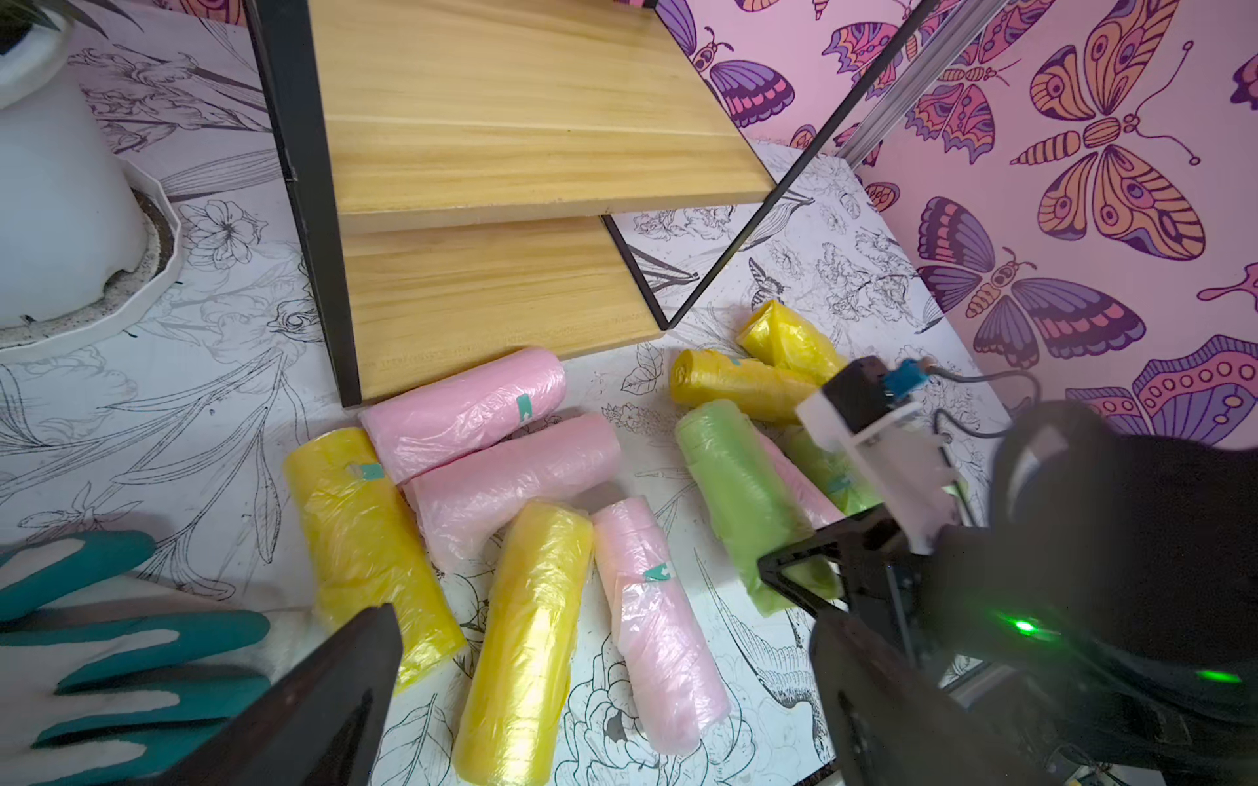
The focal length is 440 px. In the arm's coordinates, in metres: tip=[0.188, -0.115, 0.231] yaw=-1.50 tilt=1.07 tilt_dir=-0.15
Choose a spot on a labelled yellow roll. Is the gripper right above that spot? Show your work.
Labelled yellow roll: pixel (709, 374)
Spot straight below the gripper: (484, 662)
Gap right in the picture ≈ 0.164 m
Gap up in the picture ≈ 0.206 m
Picture right, in the arm's axes = (cos(yaw), sin(yaw)) = (cos(-1.50), sin(-1.50)) = (0.071, -0.997)
Picture up, in the arm's axes = (-sin(yaw), cos(yaw)) = (0.997, 0.071)
Move = gap right × picture right + gap up × picture up = 0.164 × (0.071, -0.997) + 0.206 × (0.997, 0.071) = (0.217, -0.149) m
Goal = tip + move = (0.188, -0.115) + (0.217, -0.149) = (0.405, -0.264) m
Distance to move = √(0.217² + (-0.149)²) = 0.263 m
Lined up (within 0.02 m)? 0.263 ≥ 0.02, so no
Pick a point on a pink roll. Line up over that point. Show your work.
Pink roll: pixel (460, 413)
Spot straight below the gripper: (484, 662)
Gap right in the picture ≈ -0.037 m
Gap up in the picture ≈ 0.135 m
Picture right, in the arm's axes = (cos(yaw), sin(yaw)) = (cos(-1.50), sin(-1.50)) = (0.071, -0.997)
Picture up, in the arm's axes = (-sin(yaw), cos(yaw)) = (0.997, 0.071)
Move = gap right × picture right + gap up × picture up = -0.037 × (0.071, -0.997) + 0.135 × (0.997, 0.071) = (0.132, 0.046) m
Goal = tip + move = (0.188, -0.115) + (0.132, 0.046) = (0.320, -0.069) m
Distance to move = √(0.132² + 0.046²) = 0.140 m
Lined up already (within 0.02 m)? 0.140 ≥ 0.02, so no
